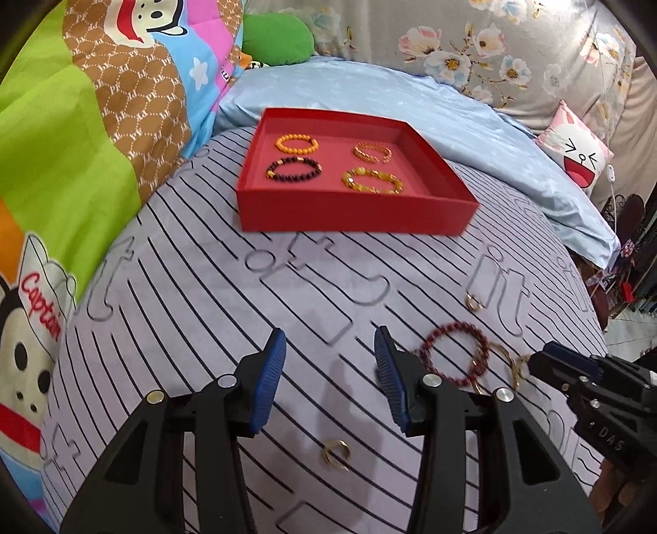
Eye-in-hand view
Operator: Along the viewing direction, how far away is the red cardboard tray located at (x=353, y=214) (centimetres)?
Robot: 22.5 cm
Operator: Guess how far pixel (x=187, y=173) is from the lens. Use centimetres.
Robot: 27.9 cm
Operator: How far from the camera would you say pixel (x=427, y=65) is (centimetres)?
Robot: 81.0 cm
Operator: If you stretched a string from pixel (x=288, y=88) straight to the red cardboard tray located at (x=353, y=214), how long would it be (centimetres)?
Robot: 43.3 cm
